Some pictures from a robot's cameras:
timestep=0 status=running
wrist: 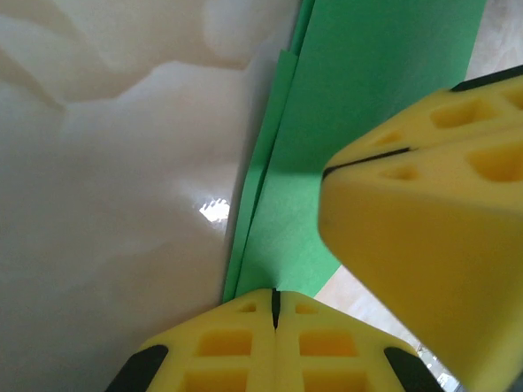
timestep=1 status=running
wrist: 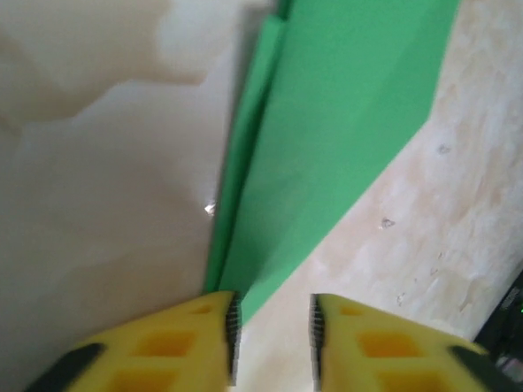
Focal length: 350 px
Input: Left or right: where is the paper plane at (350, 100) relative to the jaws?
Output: right
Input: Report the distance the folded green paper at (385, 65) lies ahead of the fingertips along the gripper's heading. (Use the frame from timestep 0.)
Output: 1.4 inches
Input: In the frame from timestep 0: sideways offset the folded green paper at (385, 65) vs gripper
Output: 1.2 inches to the right
